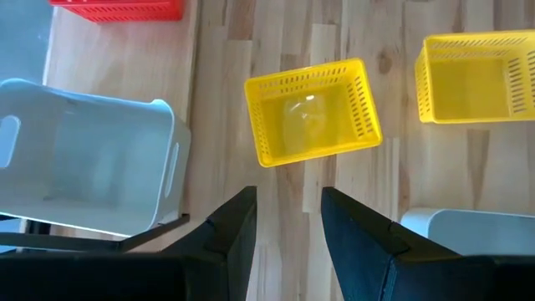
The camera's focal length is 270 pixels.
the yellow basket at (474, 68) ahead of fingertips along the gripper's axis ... 31 cm
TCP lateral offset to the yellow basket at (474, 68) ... 28 cm to the right
